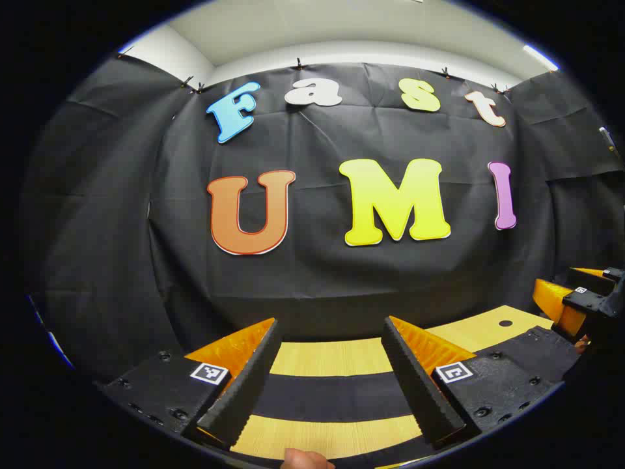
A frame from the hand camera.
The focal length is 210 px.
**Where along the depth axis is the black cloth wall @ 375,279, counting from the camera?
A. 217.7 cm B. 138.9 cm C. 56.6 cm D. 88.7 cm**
C

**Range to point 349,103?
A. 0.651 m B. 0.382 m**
A

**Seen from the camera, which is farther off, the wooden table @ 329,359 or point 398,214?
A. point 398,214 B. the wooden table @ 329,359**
A

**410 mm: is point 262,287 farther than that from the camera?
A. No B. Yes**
B

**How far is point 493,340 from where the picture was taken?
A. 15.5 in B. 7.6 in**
A

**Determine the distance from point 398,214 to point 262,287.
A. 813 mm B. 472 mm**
B

